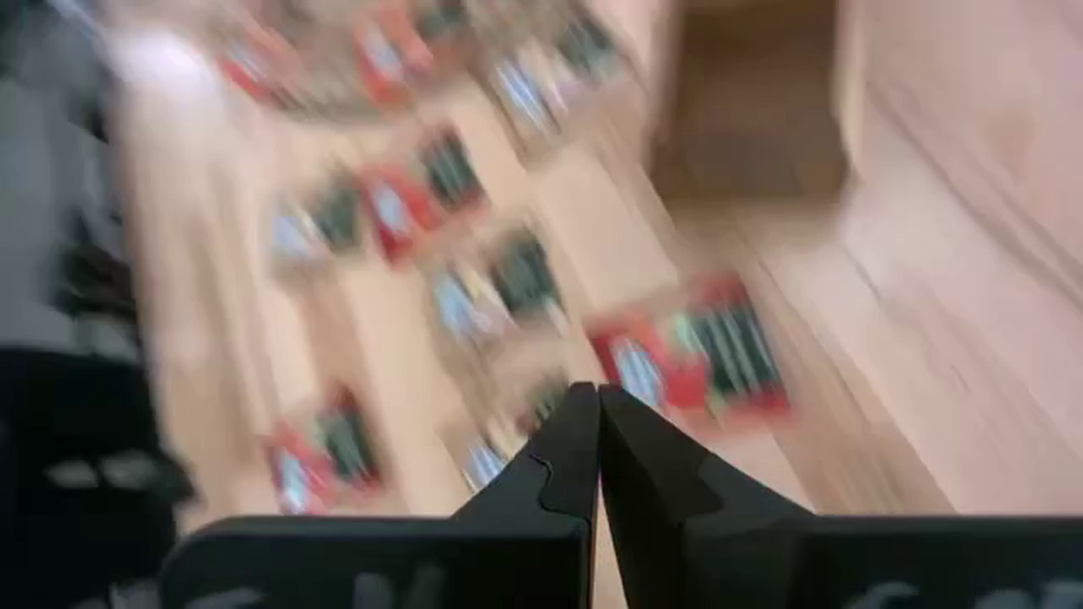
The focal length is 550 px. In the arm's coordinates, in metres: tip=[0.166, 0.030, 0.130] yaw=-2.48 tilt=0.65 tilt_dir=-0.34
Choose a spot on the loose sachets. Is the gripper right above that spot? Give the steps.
Loose sachets: pixel (694, 352)
Spot straight below the gripper: (695, 403)
Offset right in the picture ≈ 0.001 m
Offset up in the picture ≈ 0.022 m
Picture right, in the arm's axes = (cos(yaw), sin(yaw)) = (cos(-2.48), sin(-2.48)) = (-0.789, -0.614)
Picture up, in the arm's axes = (-sin(yaw), cos(yaw)) = (0.614, -0.789)
Move = offset right · picture right + offset up · picture up = 0.001 · (-0.789, -0.614) + 0.022 · (0.614, -0.789) = (0.013, -0.018) m
Target = tip + move = (0.166, 0.030) + (0.013, -0.018) = (0.179, 0.012) m
Distance to move = √(0.013² + (-0.018)²) = 0.022 m
Lined up (within 0.02 m)? 0.022 ≥ 0.02, so no
